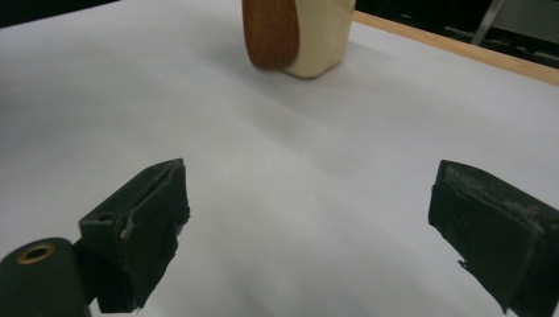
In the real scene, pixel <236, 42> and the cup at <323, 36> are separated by 14.3 centimetres, point to point.
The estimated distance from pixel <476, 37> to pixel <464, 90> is 145.0 centimetres.
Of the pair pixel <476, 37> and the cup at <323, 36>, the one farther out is pixel <476, 37>.
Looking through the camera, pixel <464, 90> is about 31.0 centimetres away.
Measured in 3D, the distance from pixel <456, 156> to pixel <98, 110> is 33.0 centimetres.
